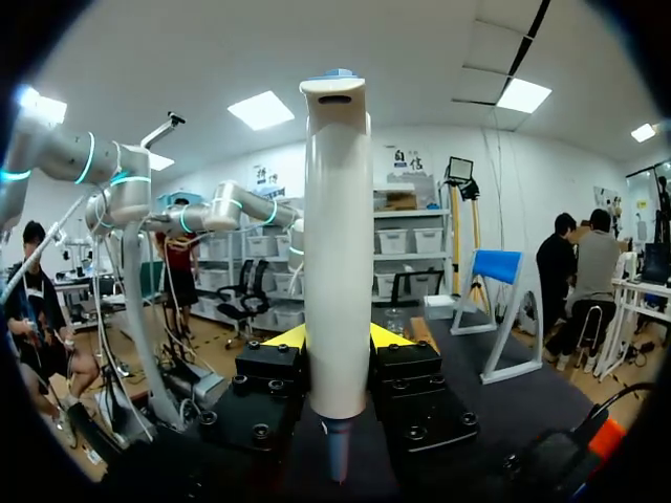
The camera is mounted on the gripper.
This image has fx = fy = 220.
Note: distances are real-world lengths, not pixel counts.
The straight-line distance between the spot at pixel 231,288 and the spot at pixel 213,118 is 2.07m.
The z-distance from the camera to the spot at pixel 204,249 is 2.72m.
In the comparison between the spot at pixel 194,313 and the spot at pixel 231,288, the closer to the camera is the spot at pixel 231,288.
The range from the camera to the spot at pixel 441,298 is 0.82m.
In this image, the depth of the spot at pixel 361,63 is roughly 1.46m.
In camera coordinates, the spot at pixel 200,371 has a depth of 0.97m.
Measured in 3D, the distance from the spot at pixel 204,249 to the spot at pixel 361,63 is 2.96m.
